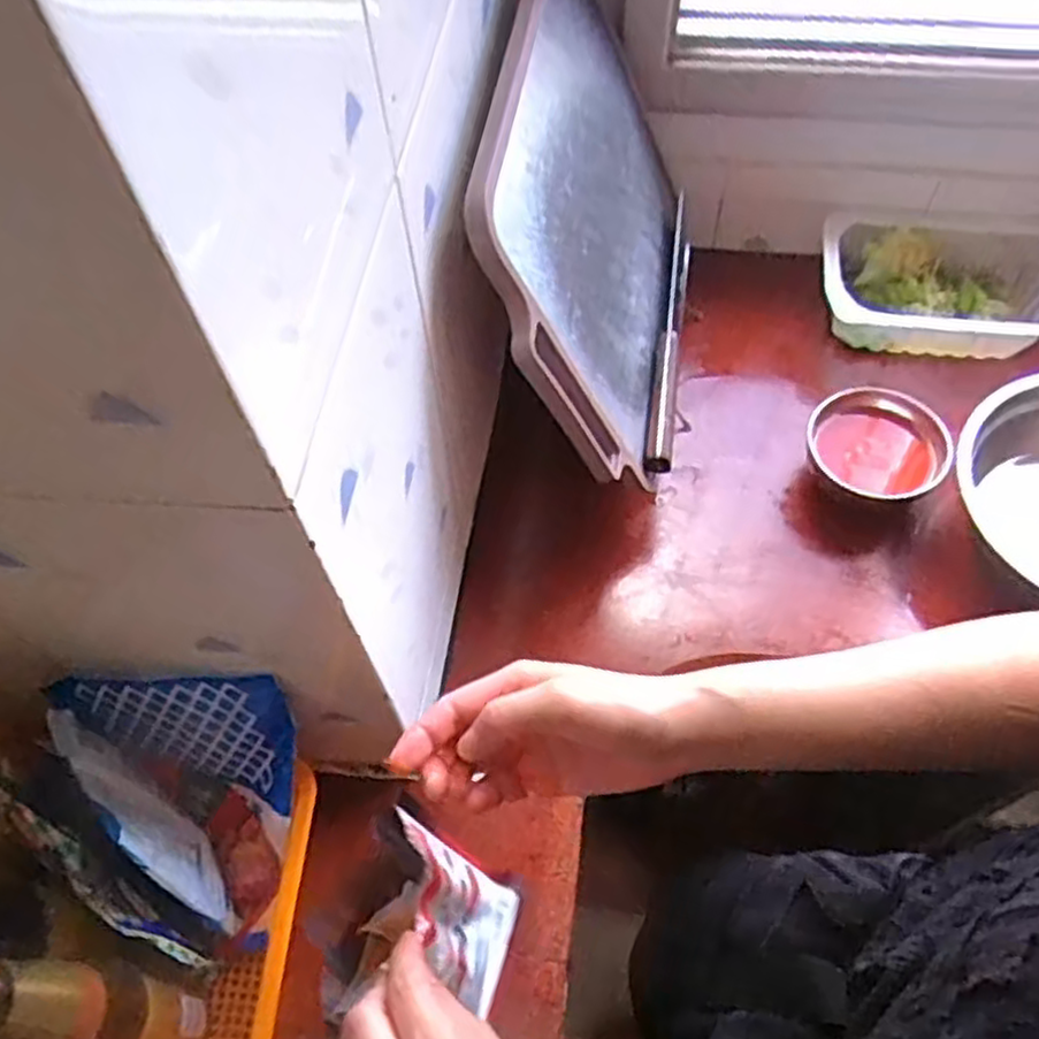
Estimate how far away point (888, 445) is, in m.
0.688
